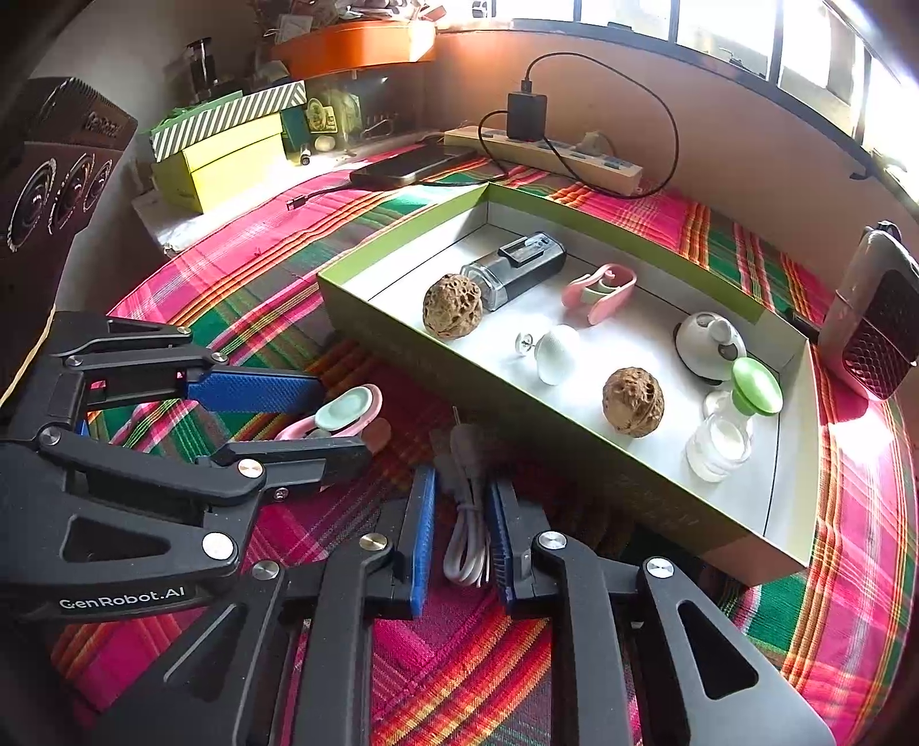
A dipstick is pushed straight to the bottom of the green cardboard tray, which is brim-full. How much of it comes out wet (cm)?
approximately 3.4 cm
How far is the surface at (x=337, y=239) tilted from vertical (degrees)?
approximately 90°
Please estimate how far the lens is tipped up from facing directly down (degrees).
approximately 39°
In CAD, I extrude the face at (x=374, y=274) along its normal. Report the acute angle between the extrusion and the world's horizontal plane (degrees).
approximately 1°
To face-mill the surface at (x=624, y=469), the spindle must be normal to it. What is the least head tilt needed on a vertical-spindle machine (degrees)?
approximately 88°
